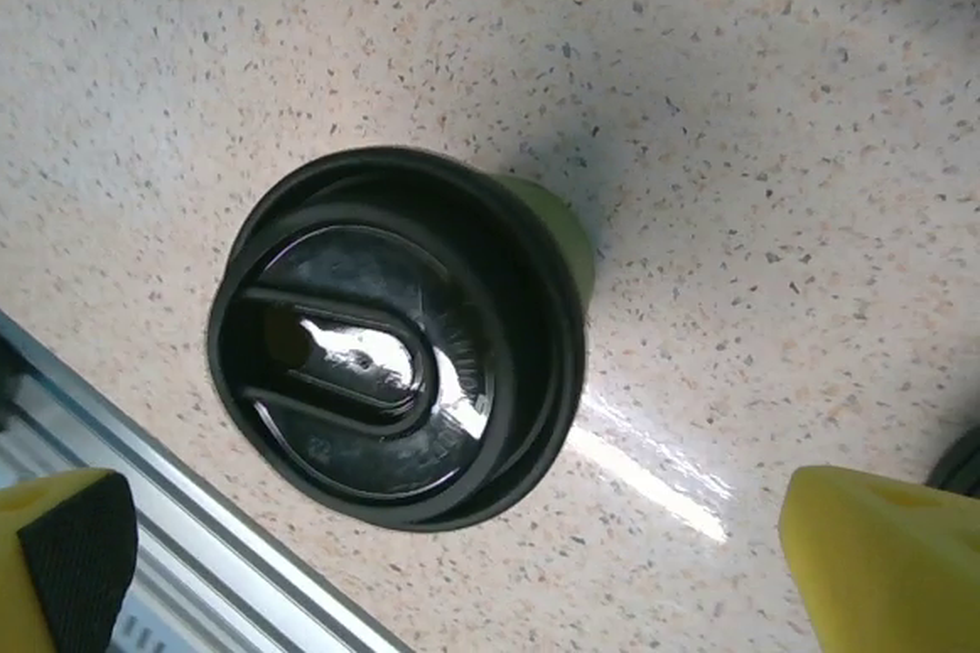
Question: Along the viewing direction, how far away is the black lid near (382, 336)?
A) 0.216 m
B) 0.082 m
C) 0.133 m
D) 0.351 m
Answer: C

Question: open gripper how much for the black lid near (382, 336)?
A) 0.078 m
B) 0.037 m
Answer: A

